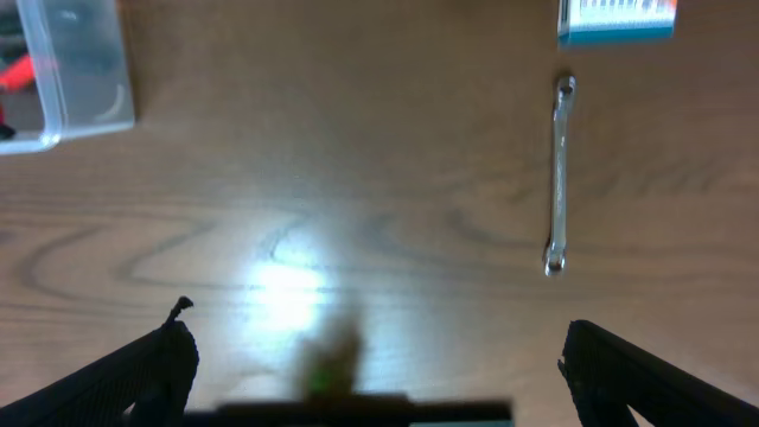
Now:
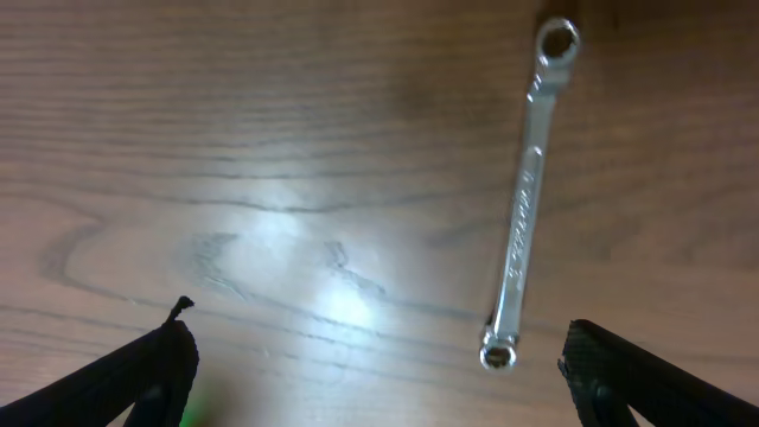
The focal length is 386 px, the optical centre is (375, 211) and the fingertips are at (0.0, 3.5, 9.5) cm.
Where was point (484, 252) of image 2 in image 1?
[539, 204]
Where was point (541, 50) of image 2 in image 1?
[560, 91]
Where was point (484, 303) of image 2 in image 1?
[543, 232]
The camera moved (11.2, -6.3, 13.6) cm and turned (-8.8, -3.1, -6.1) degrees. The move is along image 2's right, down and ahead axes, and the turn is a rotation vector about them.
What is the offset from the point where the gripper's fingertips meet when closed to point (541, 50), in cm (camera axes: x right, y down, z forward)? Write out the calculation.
In image 1: (560, 91)
Lens distortion: small
With the camera's turn undone = (560, 91) rotated by (8.8, 3.1, 6.1) degrees = (615, 41)
Shift in x = 615 - 541 = 74 px
Pixels from centre = 615 - 375 = 240 px
Depth = (focal length * move right - pixels from centre * move ahead) / shift = (386 * 11.2 - 240 * 13.6) / 74 = (4323.2 - 3264) / 74 = 1059.2 / 74 = 14.3 cm
Right of the camera = (x - centre x) * depth / focal length = (541 - 375) * 14.3 / 386 = 6.1 cm
Down from the camera = (y - centre y) * depth / focal length = (50 - 211) * 14.3 / 386 = -6.0 cm
Offset = (right, down, depth) - fingertips = (6.1, -6.0, 14.3) - (0.0, 3.5, 9.5) = (6.1, -9.5, 4.8) cm
Is that point where the fingertips would close? no
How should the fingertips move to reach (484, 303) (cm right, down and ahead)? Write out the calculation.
In image 1: (543, 232)
Lens distortion: small
With the camera's turn undone = (543, 232) rotated by (8.8, 3.1, 6.1) degrees = (568, 192)
Shift in y = 192 - 303 = -111 px
Pixels from centre = 192 - 211 = -19 px
Depth = (focal length * move down - pixels from centre * move ahead) / shift = (386 * (-6.3) - (-19) * 13.6) / (-111) = (-2431.8 - (-258.4)) / (-111) = -2173.4 / (-111) = 19.6 cm
Right of the camera = (x - centre x) * depth / focal length = (484 - 375) * 19.6 / 386 = 5.5 cm
Down from the camera = (y - centre y) * depth / focal length = (303 - 211) * 19.6 / 386 = 4.7 cm
Offset = (right, down, depth) - fingertips = (5.5, 4.7, 19.6) - (0.0, 3.5, 9.5) = (5.5, 1.2, 10.1) cm
Is that point where the fingertips would close? no
